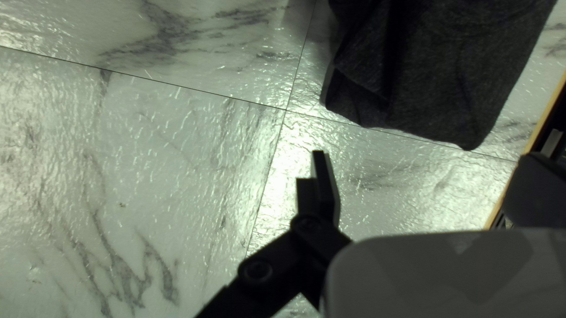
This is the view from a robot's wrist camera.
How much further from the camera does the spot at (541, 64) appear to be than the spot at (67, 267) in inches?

~3.5 inches

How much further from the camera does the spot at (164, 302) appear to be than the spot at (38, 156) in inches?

~3.1 inches

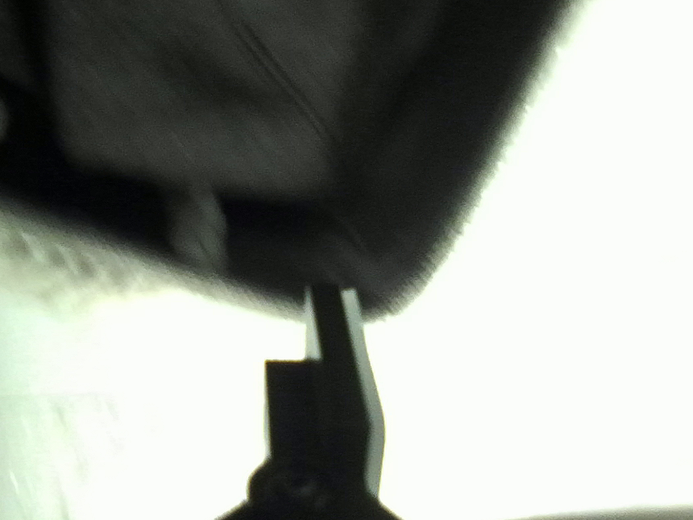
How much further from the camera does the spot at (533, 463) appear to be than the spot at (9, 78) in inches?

~9.9 inches

